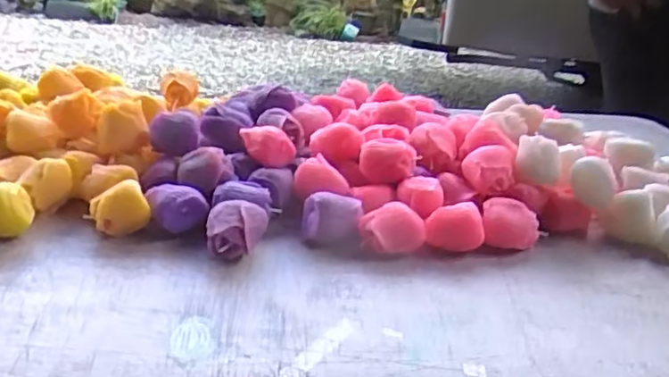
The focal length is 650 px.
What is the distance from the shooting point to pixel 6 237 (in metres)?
0.446

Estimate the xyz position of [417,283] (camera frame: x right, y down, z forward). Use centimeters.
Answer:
(5.6, 6.3, 43.4)

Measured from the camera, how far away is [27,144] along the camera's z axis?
517mm

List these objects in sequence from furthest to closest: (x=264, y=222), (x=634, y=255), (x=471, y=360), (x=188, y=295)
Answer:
(x=634, y=255) > (x=264, y=222) > (x=188, y=295) > (x=471, y=360)

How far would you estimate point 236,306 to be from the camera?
394 mm

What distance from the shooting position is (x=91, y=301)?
0.388 metres

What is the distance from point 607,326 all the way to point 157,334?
267mm

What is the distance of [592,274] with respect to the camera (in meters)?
0.464

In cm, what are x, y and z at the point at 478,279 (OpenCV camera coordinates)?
(9.9, 6.2, 44.6)

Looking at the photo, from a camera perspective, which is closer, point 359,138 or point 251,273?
point 251,273

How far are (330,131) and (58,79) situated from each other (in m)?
0.296

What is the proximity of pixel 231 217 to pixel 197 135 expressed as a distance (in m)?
0.113

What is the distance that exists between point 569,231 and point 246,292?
0.267 m

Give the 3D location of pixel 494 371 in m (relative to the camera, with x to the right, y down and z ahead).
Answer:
(0.087, 0.099, 0.353)

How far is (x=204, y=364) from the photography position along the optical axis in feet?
1.126

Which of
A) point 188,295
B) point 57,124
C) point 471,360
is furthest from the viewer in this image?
point 57,124

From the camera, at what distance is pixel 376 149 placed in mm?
519

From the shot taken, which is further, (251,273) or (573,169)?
(573,169)

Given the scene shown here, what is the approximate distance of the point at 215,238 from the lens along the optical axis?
0.435 meters

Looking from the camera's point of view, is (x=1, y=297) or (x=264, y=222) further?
(x=264, y=222)

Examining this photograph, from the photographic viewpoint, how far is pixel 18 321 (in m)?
0.367

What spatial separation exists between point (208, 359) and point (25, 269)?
154mm

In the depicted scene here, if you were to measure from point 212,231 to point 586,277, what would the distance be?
26.3 centimetres
